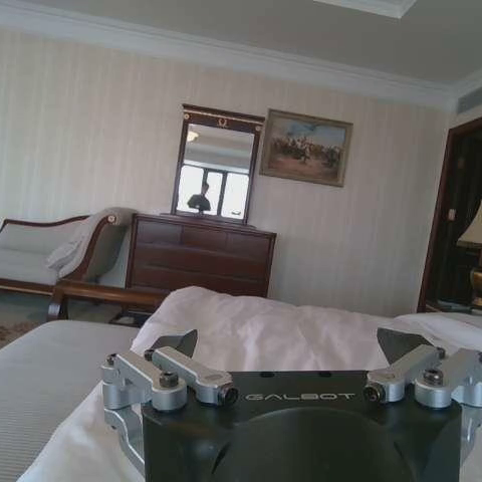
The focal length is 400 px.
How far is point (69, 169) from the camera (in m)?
3.534
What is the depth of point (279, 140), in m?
3.692
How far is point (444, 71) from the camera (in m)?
3.509
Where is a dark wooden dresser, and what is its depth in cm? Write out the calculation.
Pixel: (177, 251)
Edge pixels: (130, 250), (271, 266)
Span in the image = √((271 - 130)² + (266 - 250)²) = 142 px
Real span ≈ 113.9 cm
Distance = focal length × real span / span in the image = 400 × 113.9 / 142 = 320.8 cm
